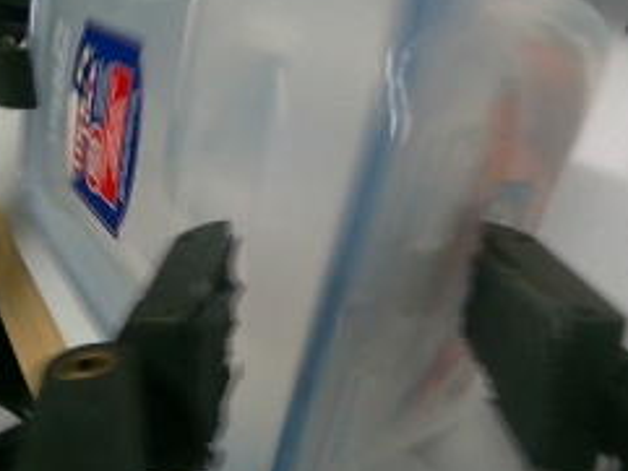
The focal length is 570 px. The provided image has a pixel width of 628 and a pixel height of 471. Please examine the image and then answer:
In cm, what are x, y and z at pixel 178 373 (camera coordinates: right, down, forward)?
(-1.7, 1.7, 7.1)

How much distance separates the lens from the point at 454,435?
0.507 feet

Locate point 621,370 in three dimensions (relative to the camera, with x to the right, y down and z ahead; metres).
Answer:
(0.038, 0.017, 0.070)

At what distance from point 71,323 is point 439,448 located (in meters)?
0.197

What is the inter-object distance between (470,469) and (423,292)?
0.078 m

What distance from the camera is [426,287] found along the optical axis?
0.096 meters

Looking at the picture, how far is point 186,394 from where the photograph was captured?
2.80 inches

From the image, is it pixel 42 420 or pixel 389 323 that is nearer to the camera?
pixel 42 420

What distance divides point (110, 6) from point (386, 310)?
14.6 cm

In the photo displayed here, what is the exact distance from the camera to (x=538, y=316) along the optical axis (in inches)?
2.91

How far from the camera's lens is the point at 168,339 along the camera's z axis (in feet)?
0.228

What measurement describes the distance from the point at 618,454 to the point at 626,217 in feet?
0.333

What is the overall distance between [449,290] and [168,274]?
5.0cm

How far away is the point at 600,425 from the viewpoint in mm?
72

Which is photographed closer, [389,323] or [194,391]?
[194,391]

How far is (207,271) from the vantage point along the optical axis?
80mm

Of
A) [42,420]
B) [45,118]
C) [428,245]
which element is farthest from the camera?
[45,118]

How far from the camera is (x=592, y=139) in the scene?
0.537 feet

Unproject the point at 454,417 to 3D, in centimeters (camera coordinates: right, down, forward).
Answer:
(3.8, 5.0, 15.6)

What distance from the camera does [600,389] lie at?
71 millimetres

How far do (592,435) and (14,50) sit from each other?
8.00 inches

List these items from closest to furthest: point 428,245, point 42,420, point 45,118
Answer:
1. point 42,420
2. point 428,245
3. point 45,118
